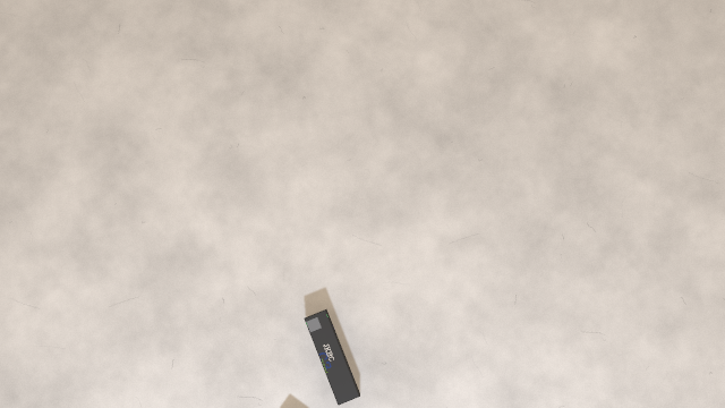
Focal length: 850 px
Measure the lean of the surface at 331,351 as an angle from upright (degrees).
About 90 degrees

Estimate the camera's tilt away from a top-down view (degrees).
About 6 degrees

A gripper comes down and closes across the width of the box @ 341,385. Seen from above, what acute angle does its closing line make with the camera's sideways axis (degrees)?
About 21 degrees

